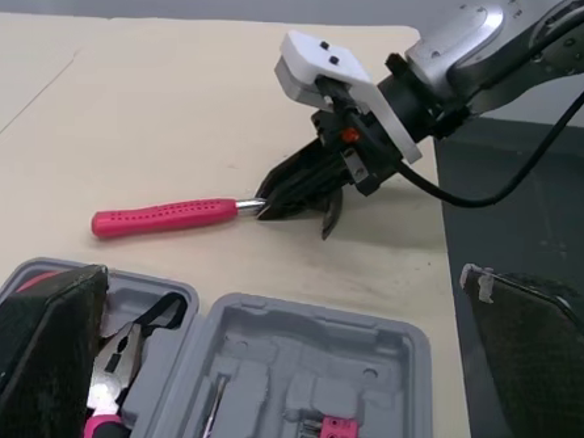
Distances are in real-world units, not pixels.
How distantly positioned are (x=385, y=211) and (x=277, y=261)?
9.4 cm

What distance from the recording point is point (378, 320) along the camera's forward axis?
282mm

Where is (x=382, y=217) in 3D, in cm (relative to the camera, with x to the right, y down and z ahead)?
(6.5, -0.1, 37.9)

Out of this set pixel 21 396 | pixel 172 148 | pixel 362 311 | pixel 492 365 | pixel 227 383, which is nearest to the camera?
pixel 21 396

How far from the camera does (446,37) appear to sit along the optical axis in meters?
0.317

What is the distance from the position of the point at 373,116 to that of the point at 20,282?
0.765ft

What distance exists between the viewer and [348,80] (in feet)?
0.957

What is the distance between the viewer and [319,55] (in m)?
0.291

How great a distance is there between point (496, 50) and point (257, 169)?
0.192 metres

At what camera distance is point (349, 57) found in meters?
0.303

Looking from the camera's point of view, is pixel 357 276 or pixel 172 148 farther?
pixel 172 148

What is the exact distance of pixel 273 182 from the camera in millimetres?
364

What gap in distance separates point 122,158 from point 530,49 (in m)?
0.303

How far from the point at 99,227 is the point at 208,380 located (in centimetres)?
14.6

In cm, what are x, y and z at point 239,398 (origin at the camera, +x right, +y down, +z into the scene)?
(-2.5, 8.7, 24.8)

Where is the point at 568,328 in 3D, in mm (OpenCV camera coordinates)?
(38, 15, 75)

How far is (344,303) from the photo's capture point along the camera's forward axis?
1.039ft

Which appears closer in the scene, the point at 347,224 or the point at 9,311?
the point at 9,311

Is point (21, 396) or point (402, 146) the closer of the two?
point (21, 396)

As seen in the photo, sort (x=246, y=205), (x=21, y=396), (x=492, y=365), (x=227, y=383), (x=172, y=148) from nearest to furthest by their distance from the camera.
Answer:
1. (x=21, y=396)
2. (x=492, y=365)
3. (x=227, y=383)
4. (x=246, y=205)
5. (x=172, y=148)

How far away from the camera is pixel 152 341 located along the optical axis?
0.270 m

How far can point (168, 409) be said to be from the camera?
0.782 ft

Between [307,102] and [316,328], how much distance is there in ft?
0.423
